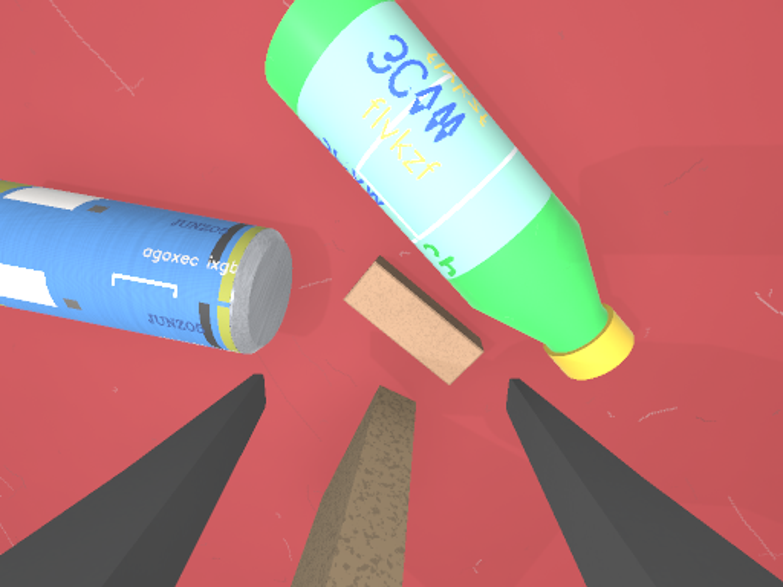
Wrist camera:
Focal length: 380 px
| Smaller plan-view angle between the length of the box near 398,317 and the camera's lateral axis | 39° |
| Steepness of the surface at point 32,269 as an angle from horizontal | 3° |
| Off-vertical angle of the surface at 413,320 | 90° |
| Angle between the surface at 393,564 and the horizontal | 90° |
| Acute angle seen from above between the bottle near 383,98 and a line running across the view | 47° |
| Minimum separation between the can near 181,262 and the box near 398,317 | 0.03 meters |
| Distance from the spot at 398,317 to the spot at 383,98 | 0.09 meters |
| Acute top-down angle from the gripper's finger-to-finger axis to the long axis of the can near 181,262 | 8° |
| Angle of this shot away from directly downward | 17° |
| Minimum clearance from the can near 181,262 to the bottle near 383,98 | 0.04 meters |
